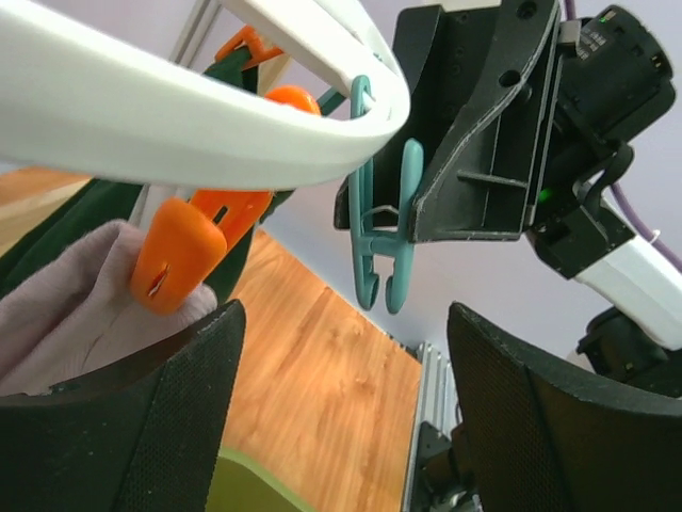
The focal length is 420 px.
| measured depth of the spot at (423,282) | 854 mm |
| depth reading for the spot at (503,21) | 164 mm |
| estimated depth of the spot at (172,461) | 89 mm |
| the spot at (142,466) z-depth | 76 mm |
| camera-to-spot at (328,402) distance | 634 mm |
